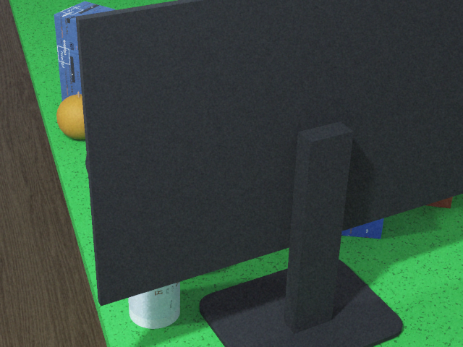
Pixel x=28, y=230 sits deeper in the scene than the monitor near x=266, y=150, by 168.6 cm.
Looking through the camera, pixel x=320, y=81 is about 87.5 cm away.
Measured from the camera, pixel x=166, y=156 is 82.6 cm away.
